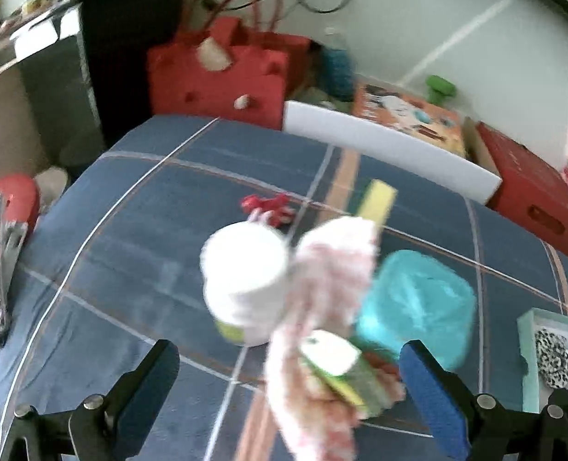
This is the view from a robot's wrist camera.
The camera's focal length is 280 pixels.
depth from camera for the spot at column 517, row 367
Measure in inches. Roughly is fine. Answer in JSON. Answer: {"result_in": 8}
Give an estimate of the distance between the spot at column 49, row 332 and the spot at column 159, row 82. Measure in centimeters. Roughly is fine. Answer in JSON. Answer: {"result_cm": 49}
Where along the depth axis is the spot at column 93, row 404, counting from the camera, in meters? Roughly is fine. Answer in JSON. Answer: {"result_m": 0.06}
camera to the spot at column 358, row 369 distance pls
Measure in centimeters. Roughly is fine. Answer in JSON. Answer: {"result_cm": 15}
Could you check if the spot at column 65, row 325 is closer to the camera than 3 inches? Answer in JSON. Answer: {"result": false}
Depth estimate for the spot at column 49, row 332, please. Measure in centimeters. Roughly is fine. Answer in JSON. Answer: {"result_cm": 19}
